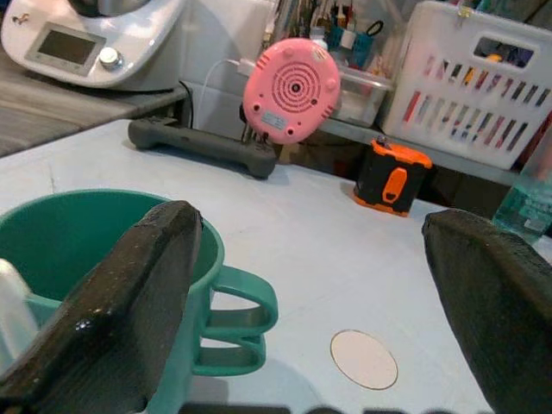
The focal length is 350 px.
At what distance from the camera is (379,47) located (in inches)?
27.90

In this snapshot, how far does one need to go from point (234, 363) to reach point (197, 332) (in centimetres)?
3.3

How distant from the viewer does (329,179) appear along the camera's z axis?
55.7cm

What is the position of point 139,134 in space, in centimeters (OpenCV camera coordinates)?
(-18.0, -8.9, 46.1)

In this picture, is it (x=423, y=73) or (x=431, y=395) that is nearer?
(x=431, y=395)

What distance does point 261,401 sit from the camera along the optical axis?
0.629ft

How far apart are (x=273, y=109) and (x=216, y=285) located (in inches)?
16.32

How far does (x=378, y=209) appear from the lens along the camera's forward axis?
0.492m

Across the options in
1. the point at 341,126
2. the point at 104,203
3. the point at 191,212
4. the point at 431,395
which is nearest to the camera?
the point at 191,212

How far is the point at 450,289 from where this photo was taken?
87mm

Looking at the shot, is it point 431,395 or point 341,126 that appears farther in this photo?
point 341,126

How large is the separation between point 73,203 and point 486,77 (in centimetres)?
55.9

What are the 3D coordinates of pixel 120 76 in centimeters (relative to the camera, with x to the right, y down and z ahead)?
(-27.3, -22.1, 61.3)

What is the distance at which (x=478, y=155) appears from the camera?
1.831ft

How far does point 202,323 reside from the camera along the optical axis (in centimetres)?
14.0

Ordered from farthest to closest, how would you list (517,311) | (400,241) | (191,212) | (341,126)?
(341,126) → (400,241) → (191,212) → (517,311)

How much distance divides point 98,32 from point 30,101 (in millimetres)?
201

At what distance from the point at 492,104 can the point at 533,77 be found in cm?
6.0

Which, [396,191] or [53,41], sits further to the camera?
[53,41]

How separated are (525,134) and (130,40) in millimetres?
686

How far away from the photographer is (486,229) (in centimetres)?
8.0

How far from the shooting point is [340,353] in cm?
23.9

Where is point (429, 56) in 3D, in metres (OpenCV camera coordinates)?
(0.225, -0.211, 0.505)
